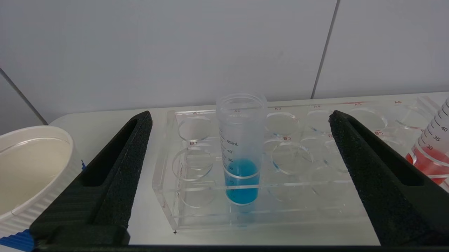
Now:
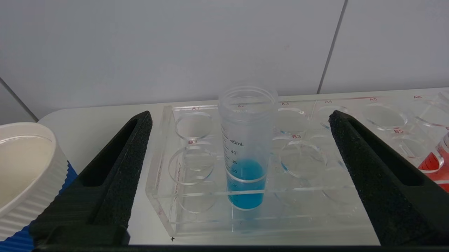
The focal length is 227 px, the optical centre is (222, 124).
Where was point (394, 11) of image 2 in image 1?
[376, 24]
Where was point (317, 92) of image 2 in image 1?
[311, 96]
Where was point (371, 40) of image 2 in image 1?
[357, 50]
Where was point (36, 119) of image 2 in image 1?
[46, 123]
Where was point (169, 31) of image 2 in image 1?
[172, 42]
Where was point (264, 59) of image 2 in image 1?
[259, 67]
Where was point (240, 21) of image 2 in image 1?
[237, 33]
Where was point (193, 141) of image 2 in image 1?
[194, 142]
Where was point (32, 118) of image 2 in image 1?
[41, 122]
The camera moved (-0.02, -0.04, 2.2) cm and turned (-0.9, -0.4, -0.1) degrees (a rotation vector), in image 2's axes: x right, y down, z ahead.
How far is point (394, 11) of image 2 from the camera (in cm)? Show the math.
Same point in image 1: (376, 24)
Lens distortion: small
Corrected for the turn = (376, 24) rotated by (0.9, 0.4, 0.1) degrees = (380, 19)
Shift in x = 380 - 394 = -14 px
Pixels from centre = 380 - 222 = 158 px
Depth = (focal length · move right - pixels from centre · move ahead) / shift = (227 · (-0.02) - 158 · 2.2) / (-14) = (-4.54 - 347.6) / (-14) = -352.14 / (-14) = 25.2 cm
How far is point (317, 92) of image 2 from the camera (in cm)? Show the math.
Same point in image 1: (311, 96)
Lens distortion: small
Corrected for the turn = (311, 96) rotated by (0.9, 0.4, 0.1) degrees = (313, 92)
Shift in x = 313 - 317 = -4 px, too small to triangulate
Depth ≈ 31.7 cm
